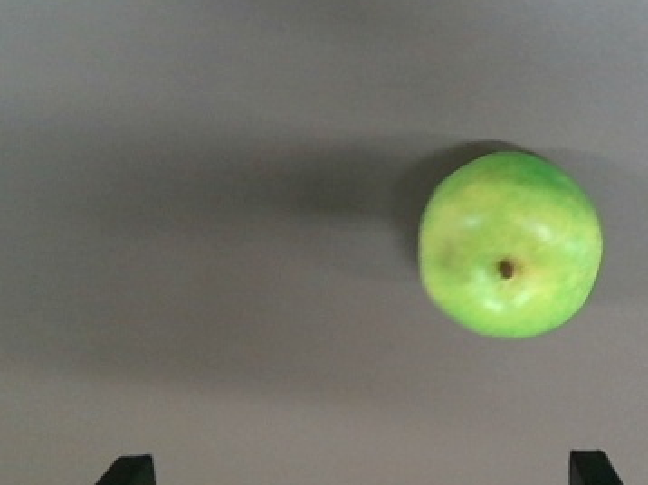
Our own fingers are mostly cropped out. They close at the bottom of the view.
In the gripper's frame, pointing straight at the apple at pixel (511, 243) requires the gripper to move up.
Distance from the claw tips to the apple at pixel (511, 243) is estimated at 149 mm.
